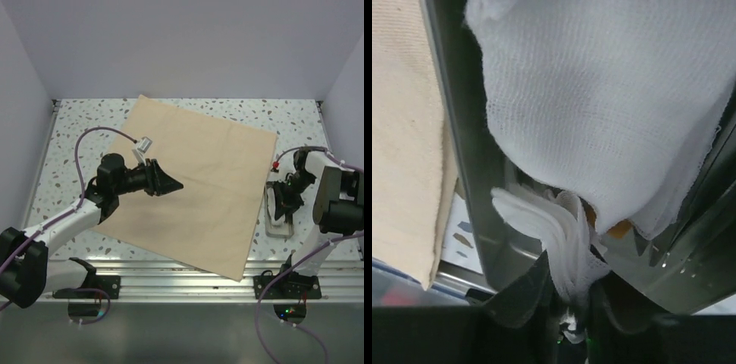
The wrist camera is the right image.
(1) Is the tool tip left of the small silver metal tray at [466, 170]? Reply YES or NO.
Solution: NO
